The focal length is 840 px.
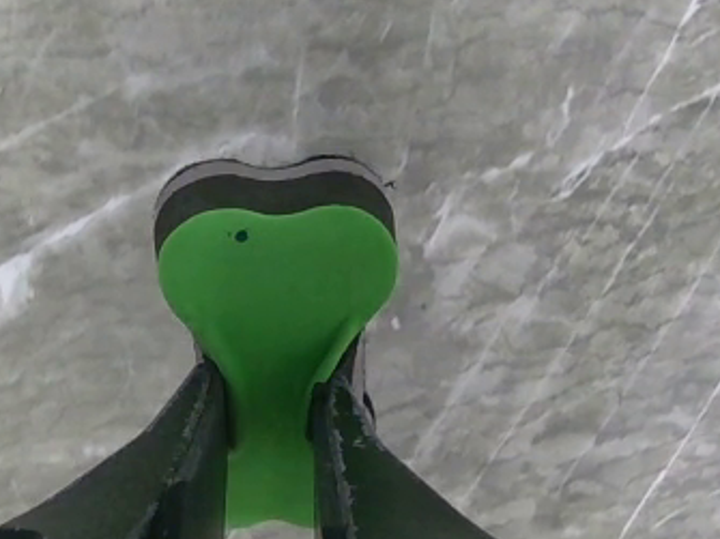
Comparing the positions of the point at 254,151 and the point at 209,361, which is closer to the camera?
the point at 209,361

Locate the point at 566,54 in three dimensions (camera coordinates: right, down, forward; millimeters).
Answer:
(64, -67, 269)

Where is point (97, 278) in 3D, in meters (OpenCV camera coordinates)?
(-0.077, 0.003, 0.243)

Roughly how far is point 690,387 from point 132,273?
0.712 feet

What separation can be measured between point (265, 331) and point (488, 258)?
0.160 m

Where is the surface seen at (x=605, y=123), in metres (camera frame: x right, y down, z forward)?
(0.080, -0.048, 0.281)

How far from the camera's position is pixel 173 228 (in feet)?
0.414

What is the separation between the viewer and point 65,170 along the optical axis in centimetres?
23.0

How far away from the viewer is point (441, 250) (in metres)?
0.276

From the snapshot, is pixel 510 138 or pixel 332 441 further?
pixel 510 138

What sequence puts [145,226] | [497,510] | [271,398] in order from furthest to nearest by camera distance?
[497,510]
[145,226]
[271,398]

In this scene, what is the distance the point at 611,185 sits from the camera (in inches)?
11.40

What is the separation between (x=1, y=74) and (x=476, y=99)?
0.138 meters

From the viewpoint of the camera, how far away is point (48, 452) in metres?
0.254

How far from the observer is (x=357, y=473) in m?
0.097

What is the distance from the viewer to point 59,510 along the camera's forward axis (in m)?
0.084

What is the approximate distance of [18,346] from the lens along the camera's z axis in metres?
0.241

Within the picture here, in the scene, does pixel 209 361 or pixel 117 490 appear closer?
pixel 117 490

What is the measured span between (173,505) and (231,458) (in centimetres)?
6.3

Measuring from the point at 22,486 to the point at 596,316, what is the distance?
20.2 cm

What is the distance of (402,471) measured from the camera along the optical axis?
9.9 cm

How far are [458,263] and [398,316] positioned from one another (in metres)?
0.027

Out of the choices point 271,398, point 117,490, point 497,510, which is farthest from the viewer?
point 497,510
